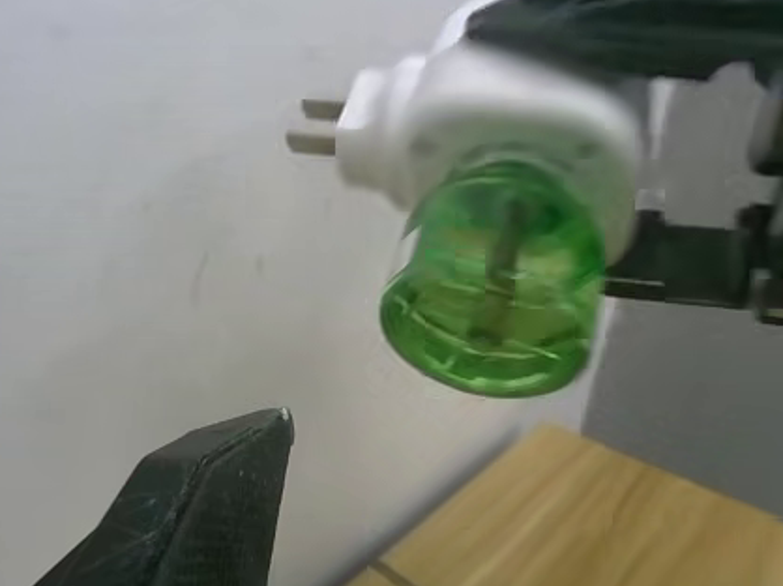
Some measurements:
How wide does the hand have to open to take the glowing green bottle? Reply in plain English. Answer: The estimated width of the glowing green bottle is 3.5 centimetres.
